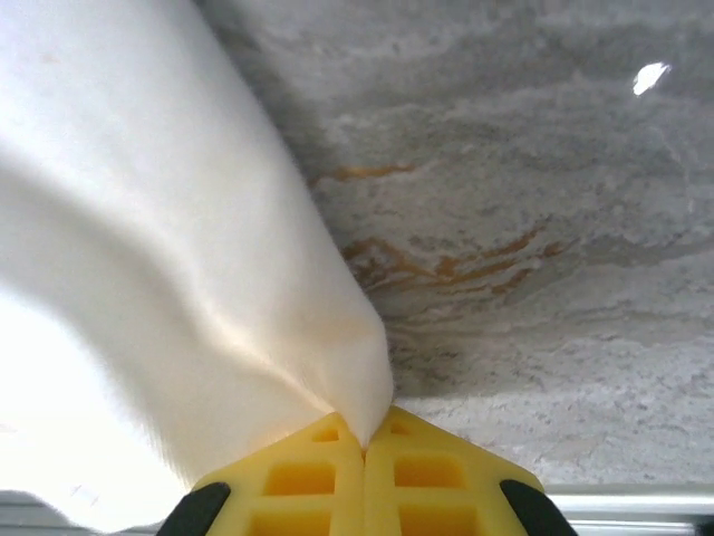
Tell me how far it is between the cloth at [167, 279] and the surface at [504, 411]. Measure in cm. Answer in a sentence.
The actual distance between the cloth at [167, 279] and the surface at [504, 411] is close to 7.7 cm.
Pick the nearer of the surface at [46, 392] and the cloth at [167, 279]. Answer in a sentence.
Of the surface at [46, 392] and the cloth at [167, 279], the lower depth value goes to the cloth at [167, 279].
Range to the surface at [359, 175] in cm? Answer in a sentence.
In camera coordinates, the surface at [359, 175] has a depth of 6.5 cm.
Where along the depth axis is the surface at [589, 95], counting from the camera in cm? Answer in a sentence.
The surface at [589, 95] is at a depth of 5.3 cm.
